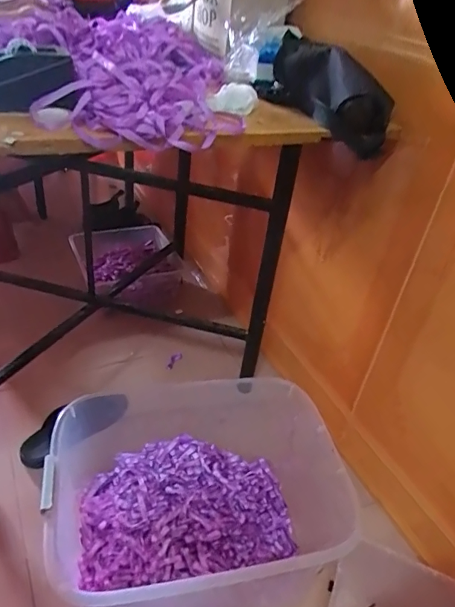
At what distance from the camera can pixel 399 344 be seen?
849 millimetres

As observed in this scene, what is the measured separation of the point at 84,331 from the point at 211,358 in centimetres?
36.3

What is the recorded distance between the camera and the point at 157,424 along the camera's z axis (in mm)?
1104

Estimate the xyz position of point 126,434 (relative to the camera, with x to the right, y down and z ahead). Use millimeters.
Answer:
(-238, 307, 1093)

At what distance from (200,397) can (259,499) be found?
0.892ft

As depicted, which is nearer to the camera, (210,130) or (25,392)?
(210,130)

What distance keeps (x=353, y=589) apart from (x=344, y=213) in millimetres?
692

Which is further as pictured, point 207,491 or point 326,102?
point 207,491

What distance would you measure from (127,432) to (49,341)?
0.278m

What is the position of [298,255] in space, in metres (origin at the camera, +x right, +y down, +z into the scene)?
(0.173, -0.117, 1.135)

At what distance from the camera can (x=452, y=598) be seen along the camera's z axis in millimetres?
790

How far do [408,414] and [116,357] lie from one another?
0.794 metres

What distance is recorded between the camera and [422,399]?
2.673 feet

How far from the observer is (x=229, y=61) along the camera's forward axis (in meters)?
0.812

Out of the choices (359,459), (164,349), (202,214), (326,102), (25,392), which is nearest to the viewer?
(326,102)

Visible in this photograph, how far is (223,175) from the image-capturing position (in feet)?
4.363

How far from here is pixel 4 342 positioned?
1.098 meters

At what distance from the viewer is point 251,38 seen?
793 millimetres

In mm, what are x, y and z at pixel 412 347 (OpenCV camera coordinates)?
(327, 77, 821)

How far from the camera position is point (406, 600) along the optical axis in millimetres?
817

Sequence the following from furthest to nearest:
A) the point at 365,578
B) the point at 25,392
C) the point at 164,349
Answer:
1. the point at 164,349
2. the point at 25,392
3. the point at 365,578

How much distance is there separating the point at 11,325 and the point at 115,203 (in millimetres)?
747

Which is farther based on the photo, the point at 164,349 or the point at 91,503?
the point at 164,349
